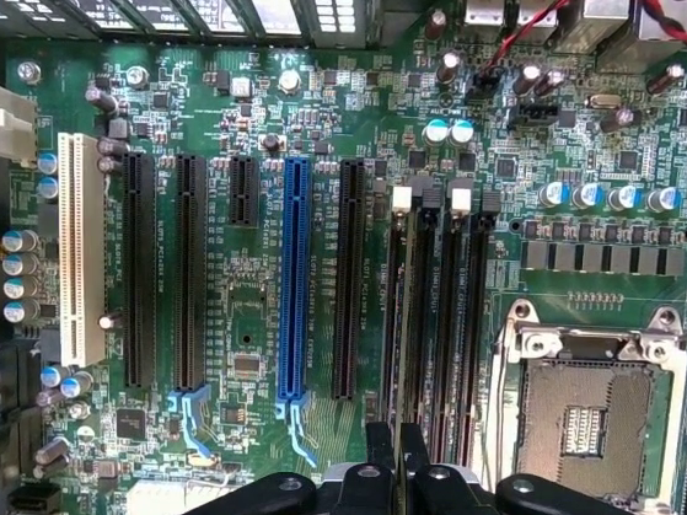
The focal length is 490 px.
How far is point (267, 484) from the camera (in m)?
0.103
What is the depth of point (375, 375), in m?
0.192
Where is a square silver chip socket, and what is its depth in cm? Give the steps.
Location: (591, 418)
Opposite edges: (489, 377), (684, 413)
Span in pixels = √((684 - 489)² + (413 - 377)²) = 198 px
Real span ≈ 7.9 cm
Distance from the camera = focal length × real span / span in pixels = 490 × 7.9 / 198 = 19.6 cm
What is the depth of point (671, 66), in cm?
16.8
